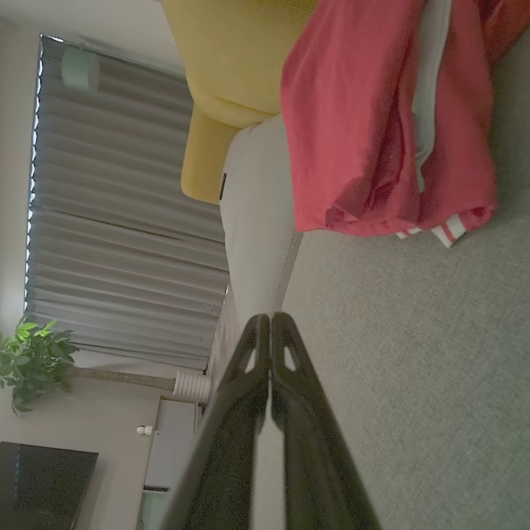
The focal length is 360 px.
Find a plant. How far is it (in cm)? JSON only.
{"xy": [33, 361], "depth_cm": 320.2}
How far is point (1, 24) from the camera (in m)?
2.87
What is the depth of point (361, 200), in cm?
16.3
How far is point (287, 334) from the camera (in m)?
0.10
